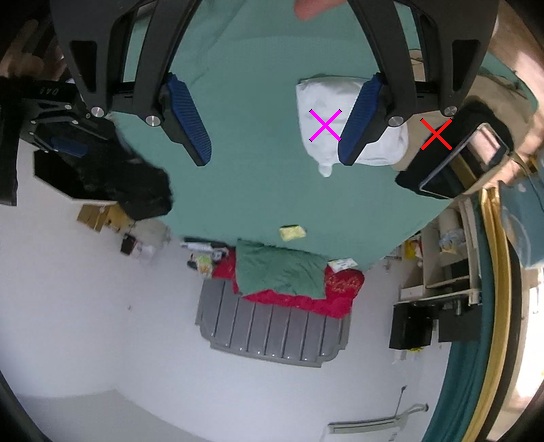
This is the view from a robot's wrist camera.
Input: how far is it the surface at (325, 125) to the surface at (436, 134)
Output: 24 cm
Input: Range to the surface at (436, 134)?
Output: 31 cm
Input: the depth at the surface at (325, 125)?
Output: 38 cm
